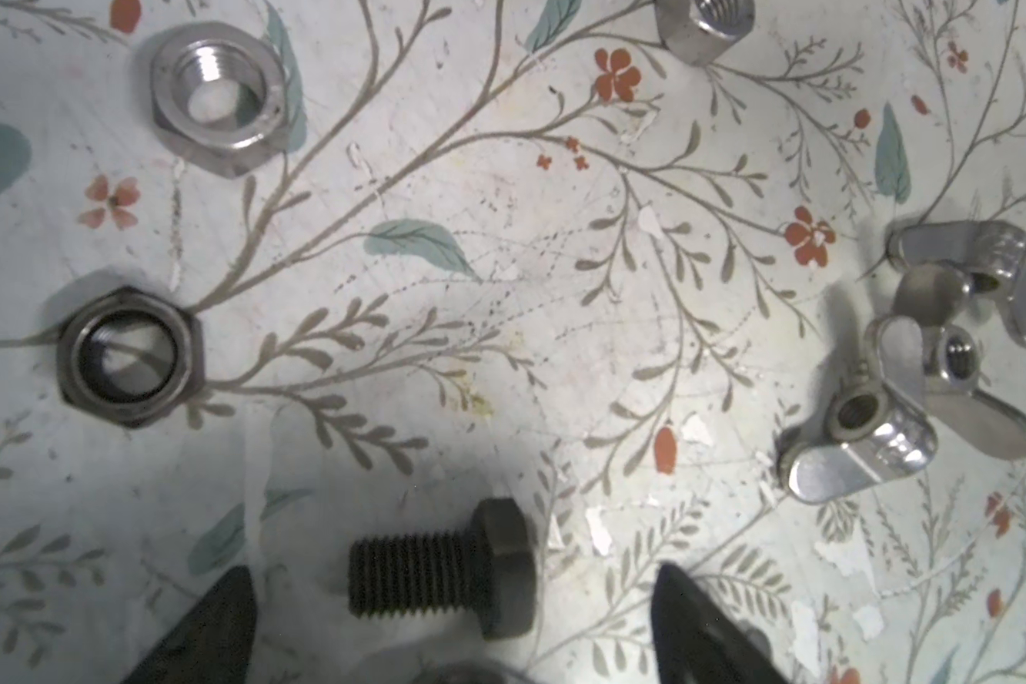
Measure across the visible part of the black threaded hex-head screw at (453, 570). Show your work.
Physical size ~ 3.4 cm
Edges: (349, 576), (534, 566)
Size in pixels = sqrt((534 - 349)**2 + (576 - 566)**2) = 185 px
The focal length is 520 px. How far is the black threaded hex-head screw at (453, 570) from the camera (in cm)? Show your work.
Distance = focal length * physical size / size in pixels = 520 * 3.4 / 185 = 9.6 cm
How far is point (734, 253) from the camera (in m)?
0.147
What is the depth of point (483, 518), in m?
0.100
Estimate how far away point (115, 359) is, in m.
0.098
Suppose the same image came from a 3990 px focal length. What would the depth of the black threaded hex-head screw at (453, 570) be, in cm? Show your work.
Distance = focal length * physical size / size in pixels = 3990 * 3.4 / 185 = 73.3 cm
